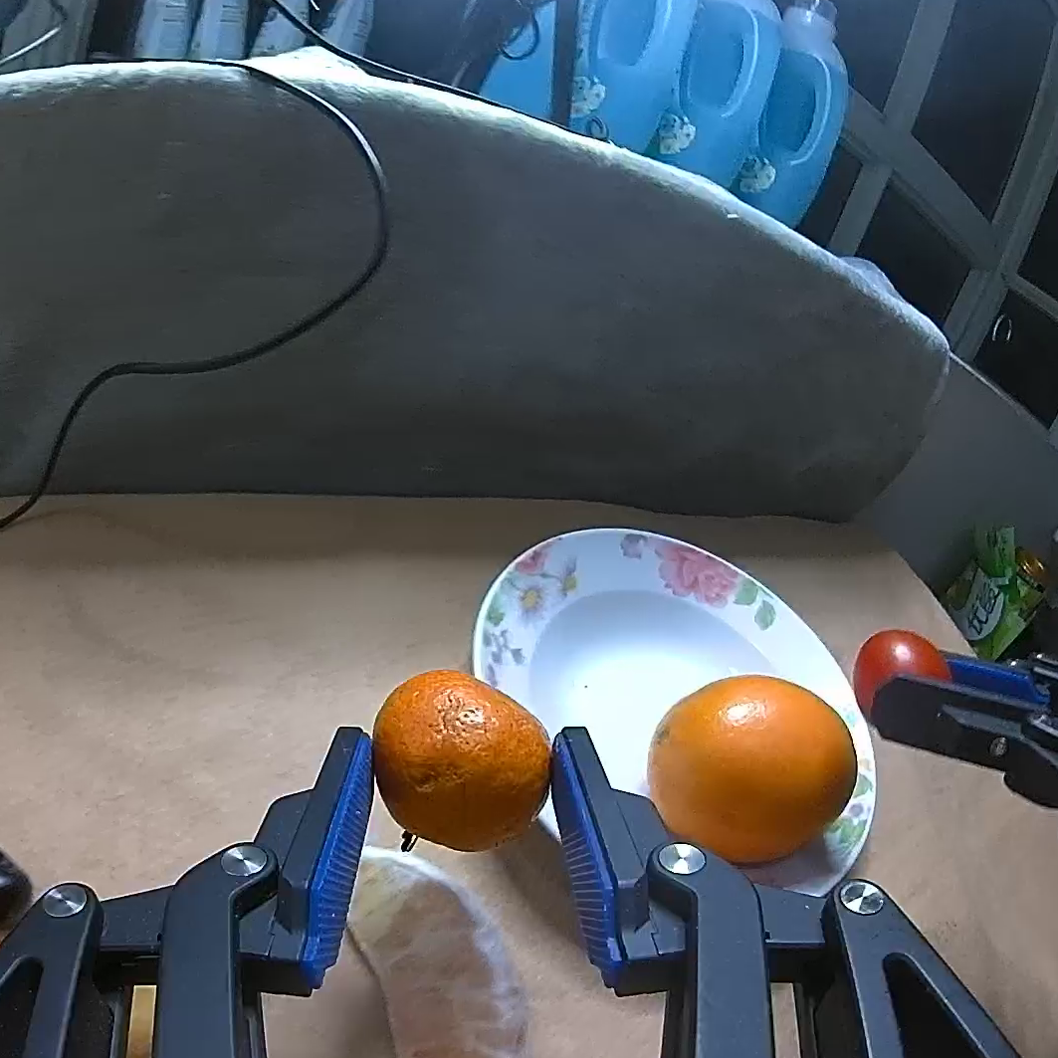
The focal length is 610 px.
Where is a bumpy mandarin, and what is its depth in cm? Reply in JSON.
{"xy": [461, 759], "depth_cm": 11.1}
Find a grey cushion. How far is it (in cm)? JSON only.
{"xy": [376, 324], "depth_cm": 23.4}
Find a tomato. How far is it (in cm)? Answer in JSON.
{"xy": [899, 668], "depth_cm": 13.7}
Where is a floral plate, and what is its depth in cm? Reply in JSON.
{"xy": [575, 563], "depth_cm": 26.0}
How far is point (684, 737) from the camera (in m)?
0.181
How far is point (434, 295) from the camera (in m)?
0.231
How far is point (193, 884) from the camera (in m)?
0.071
